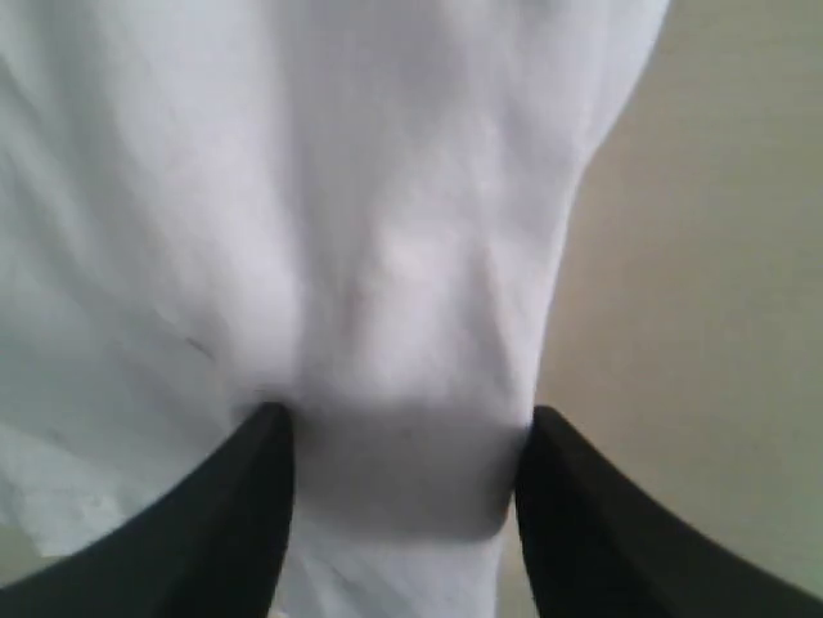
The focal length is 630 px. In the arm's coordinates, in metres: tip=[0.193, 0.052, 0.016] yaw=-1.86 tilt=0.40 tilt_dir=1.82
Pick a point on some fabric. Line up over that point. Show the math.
Fabric: pixel (301, 202)
Where the gripper would land: (406, 449)
Gap right in the picture ~ -0.021 m
Gap up in the picture ~ 0.046 m
Picture right, in the arm's axes = (cos(yaw), sin(yaw)) = (cos(-1.86), sin(-1.86)) = (-0.285, -0.958)
Picture up, in the arm's axes = (-sin(yaw), cos(yaw)) = (0.958, -0.285)
Move = gap right * picture right + gap up * picture up = -0.021 * (-0.285, -0.958) + 0.046 * (0.958, -0.285) = (0.050, 0.007) m
Target = tip + move = (0.193, 0.052) + (0.050, 0.007) = (0.243, 0.059) m
Distance to move = sqrt(0.050**2 + 0.007**2) = 0.050 m
Already lined up (within 0.02 m)? 0.050 >= 0.02, so no
